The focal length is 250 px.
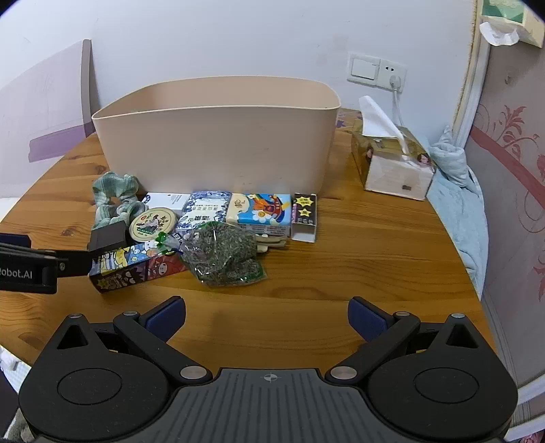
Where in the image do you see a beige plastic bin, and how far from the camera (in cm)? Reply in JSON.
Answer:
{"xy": [218, 136], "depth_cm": 22.8}

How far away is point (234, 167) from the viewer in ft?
0.837

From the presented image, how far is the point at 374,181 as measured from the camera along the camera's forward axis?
0.319m

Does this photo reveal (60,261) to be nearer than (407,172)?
Yes

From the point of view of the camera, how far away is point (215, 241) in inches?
8.26

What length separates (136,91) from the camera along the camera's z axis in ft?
1.031

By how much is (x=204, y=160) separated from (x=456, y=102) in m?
0.824

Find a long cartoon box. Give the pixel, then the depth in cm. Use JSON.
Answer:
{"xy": [136, 264], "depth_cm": 20.0}

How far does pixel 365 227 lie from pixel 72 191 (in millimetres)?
446

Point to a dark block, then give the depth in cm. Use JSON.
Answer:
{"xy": [107, 237], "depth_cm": 20.9}

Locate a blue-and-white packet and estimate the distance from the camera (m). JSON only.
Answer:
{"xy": [204, 211], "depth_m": 0.252}

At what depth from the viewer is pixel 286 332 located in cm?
18.9

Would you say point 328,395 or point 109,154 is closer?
point 328,395

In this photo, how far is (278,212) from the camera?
255mm

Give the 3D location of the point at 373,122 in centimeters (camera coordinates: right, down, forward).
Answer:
(16.3, -18.9, 35.1)

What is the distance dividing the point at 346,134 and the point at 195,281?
438 millimetres

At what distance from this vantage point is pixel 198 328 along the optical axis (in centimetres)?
18.7

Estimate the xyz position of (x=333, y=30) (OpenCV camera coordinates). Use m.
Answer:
(0.166, -0.557, 0.488)

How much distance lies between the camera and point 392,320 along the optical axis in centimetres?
9.1

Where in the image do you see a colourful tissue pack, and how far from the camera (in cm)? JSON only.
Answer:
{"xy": [261, 209], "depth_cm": 25.6}

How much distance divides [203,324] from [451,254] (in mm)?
284

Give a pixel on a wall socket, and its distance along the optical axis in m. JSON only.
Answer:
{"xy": [376, 70], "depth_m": 0.551}

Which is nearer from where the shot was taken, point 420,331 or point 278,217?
point 420,331
